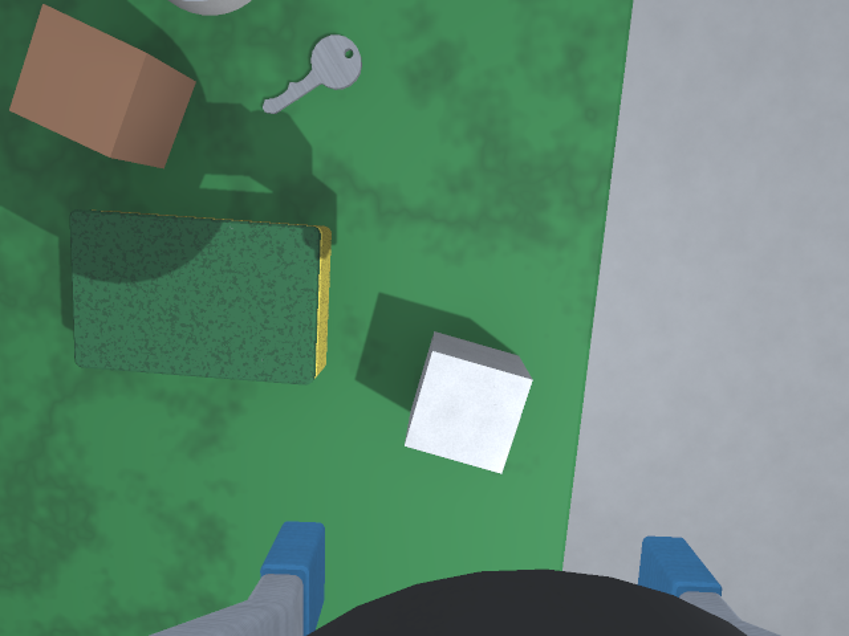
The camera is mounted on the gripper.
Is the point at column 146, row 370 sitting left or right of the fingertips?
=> left
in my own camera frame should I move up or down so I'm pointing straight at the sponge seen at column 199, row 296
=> up
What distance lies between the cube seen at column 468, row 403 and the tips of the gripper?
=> approximately 10.7 cm
